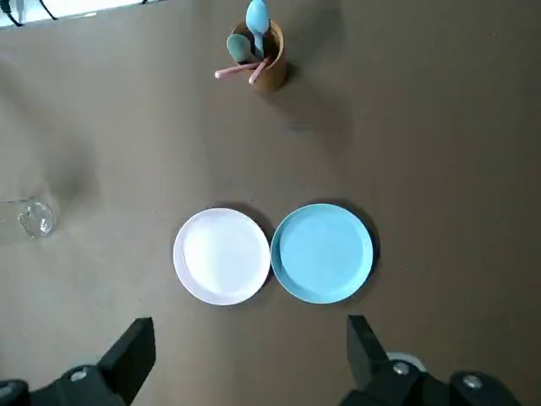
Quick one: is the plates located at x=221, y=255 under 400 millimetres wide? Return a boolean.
true

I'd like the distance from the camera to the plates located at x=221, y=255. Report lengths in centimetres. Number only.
62.1

